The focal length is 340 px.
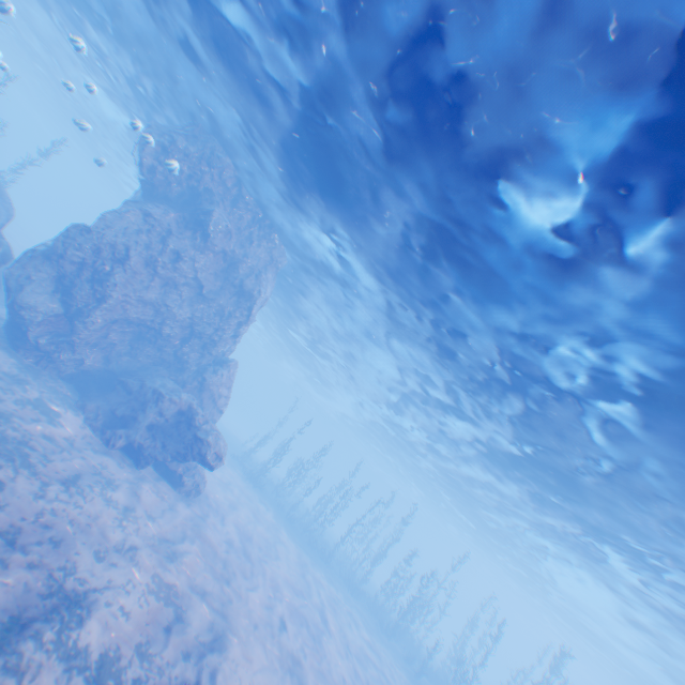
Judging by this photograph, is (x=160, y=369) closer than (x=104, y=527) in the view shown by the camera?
No

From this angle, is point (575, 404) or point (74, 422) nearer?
point (575, 404)

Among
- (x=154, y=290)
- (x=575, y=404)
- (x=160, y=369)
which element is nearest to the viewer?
(x=575, y=404)

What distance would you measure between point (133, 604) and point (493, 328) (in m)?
13.0

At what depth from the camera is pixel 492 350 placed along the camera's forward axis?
13188 millimetres

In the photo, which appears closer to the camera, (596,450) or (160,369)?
(596,450)

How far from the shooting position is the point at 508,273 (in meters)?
9.95

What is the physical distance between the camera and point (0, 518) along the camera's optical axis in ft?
23.3

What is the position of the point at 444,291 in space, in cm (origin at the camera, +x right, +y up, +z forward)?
(380, 189, 1274)

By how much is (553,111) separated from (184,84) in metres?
16.4

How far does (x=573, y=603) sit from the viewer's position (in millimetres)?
32750

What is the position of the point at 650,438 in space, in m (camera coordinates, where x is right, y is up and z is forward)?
(9.48, -2.95, 10.55)

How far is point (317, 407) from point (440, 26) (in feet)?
226

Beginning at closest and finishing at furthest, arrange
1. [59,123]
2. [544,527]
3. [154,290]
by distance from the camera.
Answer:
1. [154,290]
2. [544,527]
3. [59,123]

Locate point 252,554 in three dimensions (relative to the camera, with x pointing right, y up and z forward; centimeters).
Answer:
(-437, -1026, 1655)

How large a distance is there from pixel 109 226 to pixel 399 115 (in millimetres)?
12809

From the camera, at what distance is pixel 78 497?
9594mm

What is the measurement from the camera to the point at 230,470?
88.9 ft

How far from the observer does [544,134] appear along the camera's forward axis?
681 centimetres

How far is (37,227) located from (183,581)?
6447 cm

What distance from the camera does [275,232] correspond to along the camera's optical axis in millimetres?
20203

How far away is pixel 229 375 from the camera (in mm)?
19656

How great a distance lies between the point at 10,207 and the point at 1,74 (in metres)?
70.7
